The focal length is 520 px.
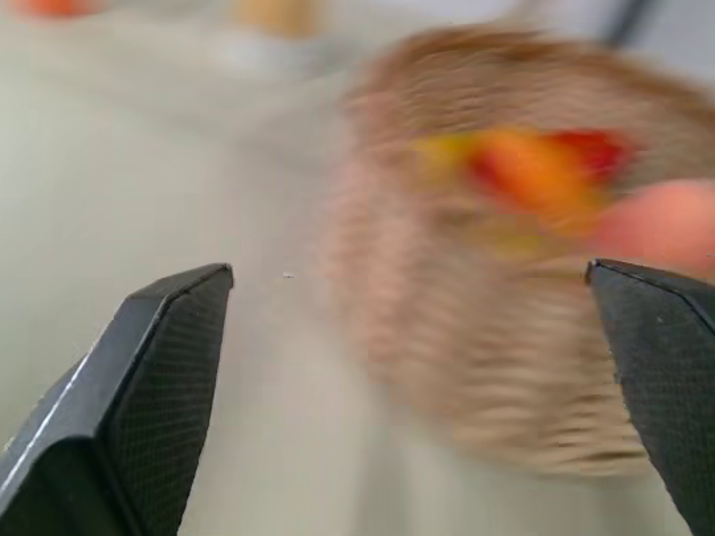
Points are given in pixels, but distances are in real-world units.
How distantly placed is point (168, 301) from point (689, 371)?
74mm

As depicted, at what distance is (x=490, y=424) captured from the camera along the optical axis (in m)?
0.18

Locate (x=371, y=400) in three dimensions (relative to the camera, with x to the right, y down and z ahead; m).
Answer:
(0.005, 0.049, 0.194)

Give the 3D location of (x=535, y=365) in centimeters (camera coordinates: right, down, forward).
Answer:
(5.4, 3.0, 15.9)

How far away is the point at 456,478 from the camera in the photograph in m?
0.18

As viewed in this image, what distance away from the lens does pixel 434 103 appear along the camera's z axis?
27.6 cm

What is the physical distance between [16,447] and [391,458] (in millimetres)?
142

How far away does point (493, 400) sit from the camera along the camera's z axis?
17.6 centimetres

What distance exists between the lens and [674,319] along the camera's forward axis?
0.08 metres

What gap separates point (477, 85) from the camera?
293 millimetres

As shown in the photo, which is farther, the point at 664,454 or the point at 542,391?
the point at 542,391

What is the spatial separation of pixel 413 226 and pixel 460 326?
0.113 feet

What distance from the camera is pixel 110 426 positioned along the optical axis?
0.06 m

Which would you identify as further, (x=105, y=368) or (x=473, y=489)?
(x=473, y=489)

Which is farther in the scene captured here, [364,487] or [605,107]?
[605,107]

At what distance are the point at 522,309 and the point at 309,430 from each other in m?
0.09

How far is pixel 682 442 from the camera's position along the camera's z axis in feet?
0.24

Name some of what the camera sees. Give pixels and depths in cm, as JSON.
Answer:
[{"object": "basket", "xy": [476, 338], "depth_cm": 16.2}]
